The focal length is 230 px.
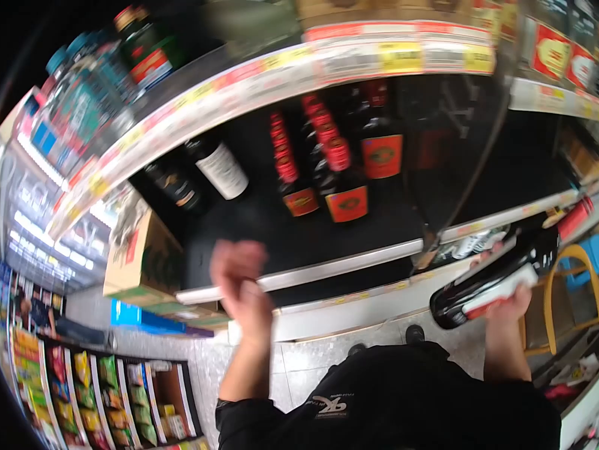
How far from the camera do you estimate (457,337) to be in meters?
1.074

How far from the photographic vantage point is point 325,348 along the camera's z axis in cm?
130.8

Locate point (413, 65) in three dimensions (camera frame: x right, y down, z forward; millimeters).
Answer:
(69, -104, 107)

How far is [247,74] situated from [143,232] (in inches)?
19.08

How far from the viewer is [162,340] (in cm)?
159.8

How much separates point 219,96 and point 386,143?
1.021ft

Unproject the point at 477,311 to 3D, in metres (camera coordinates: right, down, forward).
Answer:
(0.242, 0.119, 0.228)

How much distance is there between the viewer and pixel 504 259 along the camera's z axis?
201 mm

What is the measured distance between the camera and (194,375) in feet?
4.483

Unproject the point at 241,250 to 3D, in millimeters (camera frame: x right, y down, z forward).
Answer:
(-76, 32, 291)

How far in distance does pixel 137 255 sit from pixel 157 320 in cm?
32.2

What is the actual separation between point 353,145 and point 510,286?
330mm

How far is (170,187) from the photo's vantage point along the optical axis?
0.466 meters

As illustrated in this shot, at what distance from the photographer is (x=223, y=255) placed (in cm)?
27.8

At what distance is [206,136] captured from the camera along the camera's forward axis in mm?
413

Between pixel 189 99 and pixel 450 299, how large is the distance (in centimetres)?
37.3

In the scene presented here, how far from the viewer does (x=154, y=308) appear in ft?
1.690
